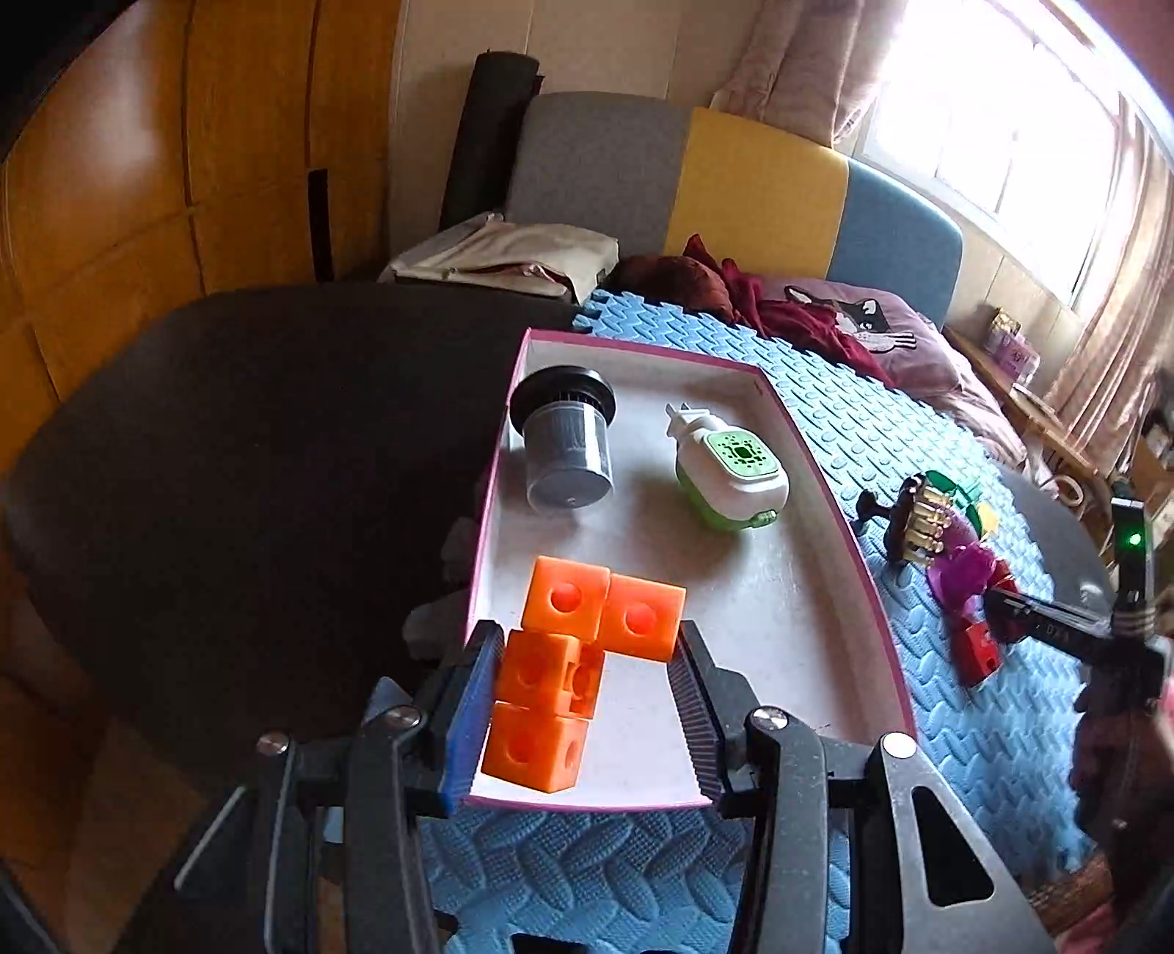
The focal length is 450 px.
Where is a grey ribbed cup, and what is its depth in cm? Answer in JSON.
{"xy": [569, 448], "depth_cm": 21.1}
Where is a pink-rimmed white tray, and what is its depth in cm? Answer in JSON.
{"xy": [771, 632], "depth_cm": 20.5}
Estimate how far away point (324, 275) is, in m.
0.939
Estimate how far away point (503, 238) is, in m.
0.675
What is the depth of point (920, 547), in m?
0.227
